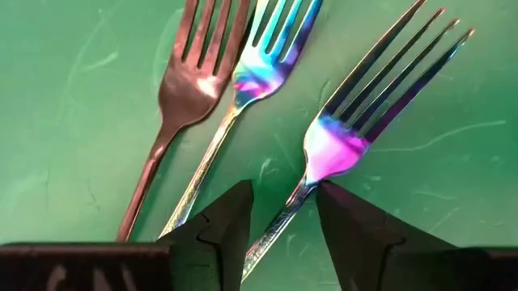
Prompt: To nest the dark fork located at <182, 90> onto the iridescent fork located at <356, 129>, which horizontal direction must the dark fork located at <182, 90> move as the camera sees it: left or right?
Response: right

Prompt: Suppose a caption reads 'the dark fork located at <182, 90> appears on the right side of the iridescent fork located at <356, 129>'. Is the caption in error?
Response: yes

